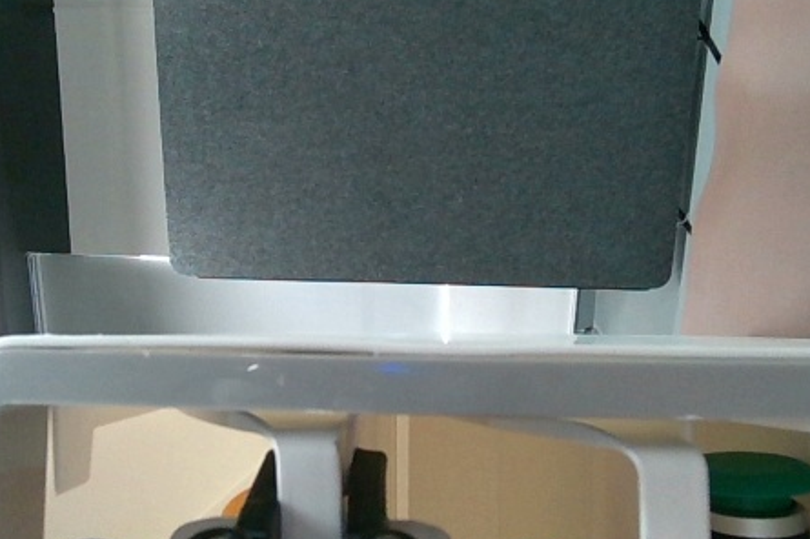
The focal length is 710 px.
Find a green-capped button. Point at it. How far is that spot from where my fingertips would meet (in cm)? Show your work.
Where the fingertips would meet: at (321, 516), depth ≈ 16.4 cm
Green-capped button: at (750, 483), depth ≈ 19.9 cm
Ahead = object depth - fingertip depth = 19.9 - 16.4 = 3.5 cm
Right of the fingertips ≈ 12.0 cm
Down from the fingertips ≈ 0.4 cm
Total distance = √(ahead² + right² + down²) = √(3.5² + 12.0² + 0.4²) = 12.5 cm
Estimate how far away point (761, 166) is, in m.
0.433
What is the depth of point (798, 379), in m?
0.120
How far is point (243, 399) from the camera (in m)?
0.130
